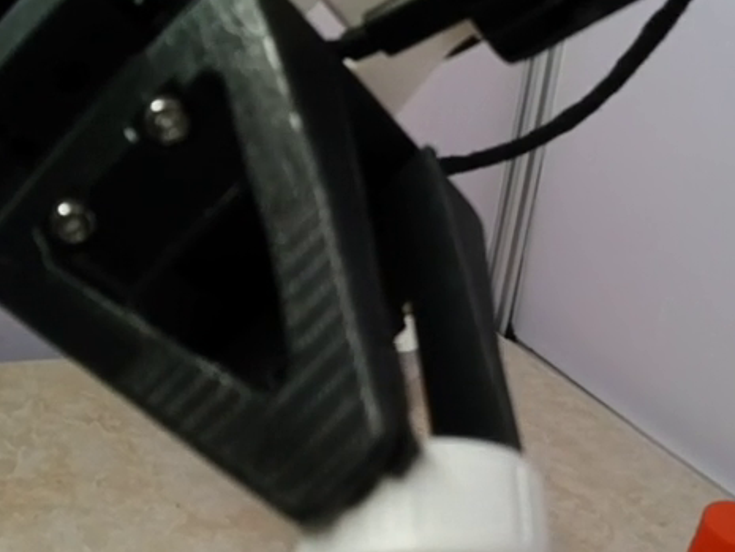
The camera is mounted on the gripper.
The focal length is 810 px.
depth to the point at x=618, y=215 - 83.4 centimetres
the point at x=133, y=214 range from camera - 12.0 centimetres
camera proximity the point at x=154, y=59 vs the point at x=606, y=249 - The point at x=154, y=59
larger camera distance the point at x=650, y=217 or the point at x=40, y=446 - The point at x=650, y=217
